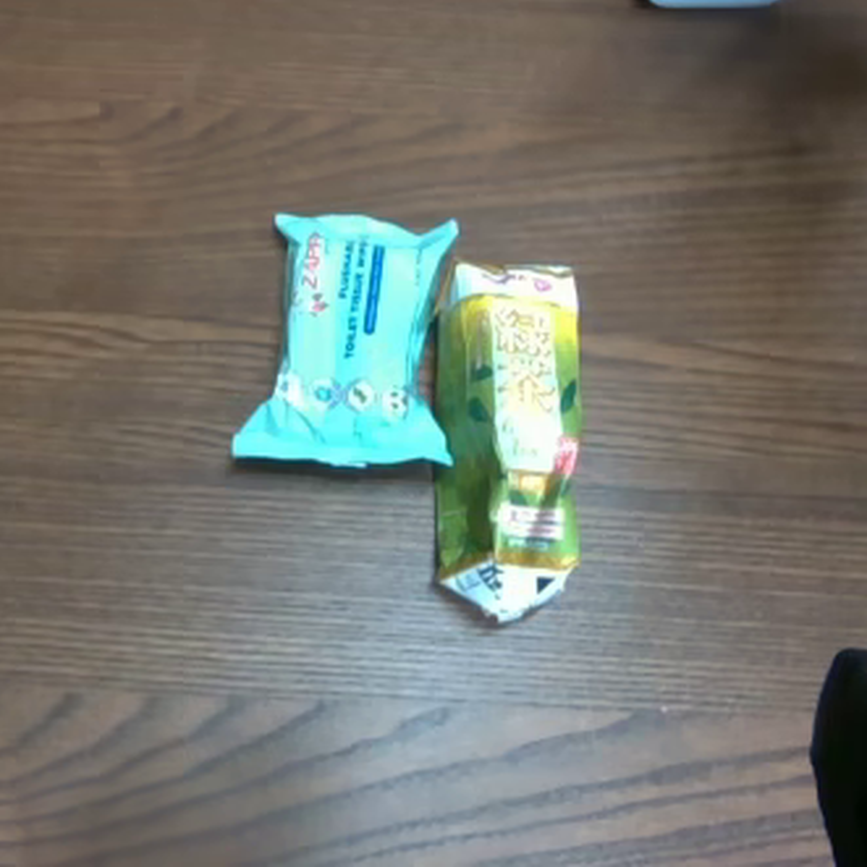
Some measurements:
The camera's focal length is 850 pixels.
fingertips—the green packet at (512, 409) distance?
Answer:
23.4 cm
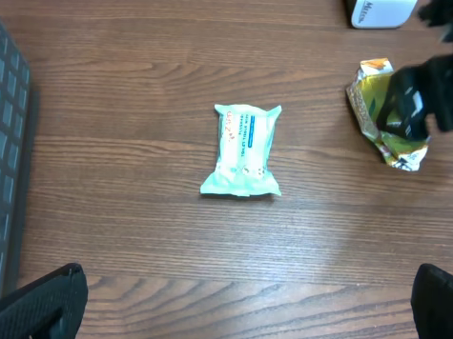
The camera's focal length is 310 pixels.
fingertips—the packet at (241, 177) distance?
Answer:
24.6 cm
